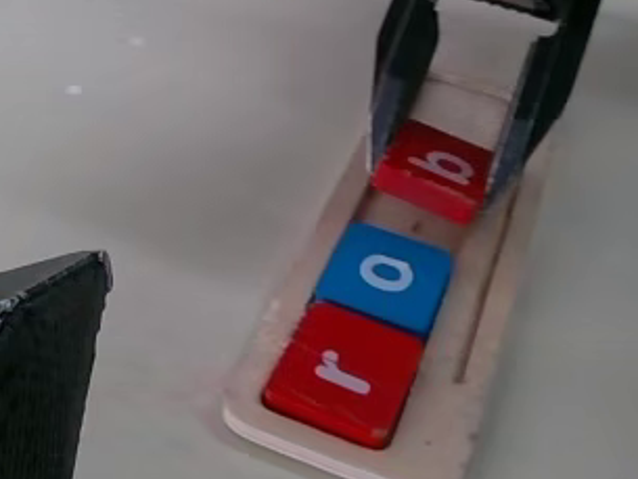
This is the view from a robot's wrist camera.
Going by depth from the camera, is the wooden tray at (467,408) the nearer one relative to the surface at (465,208)?
=> Yes.
How far into the scene is the surface at (394,442), counting from the camera? (in cm)
=> 19.2 cm.
Compare the depth of the surface at (557,13) and the surface at (308,314); which is closer to the camera?
=> The surface at (308,314).
More than 58 cm between the camera and the surface at (369,137)?
=> No.
What's the z-distance of the surface at (471,118) from the camera? (in cm)
=> 28.2 cm.
If you measured straight from the surface at (369,137) to the wooden tray at (467,408) with a ruler, what would you get? (in cm)
=> 9.1 cm.
i need the depth for the surface at (413,126)
(in cm)
=> 25.9 cm.
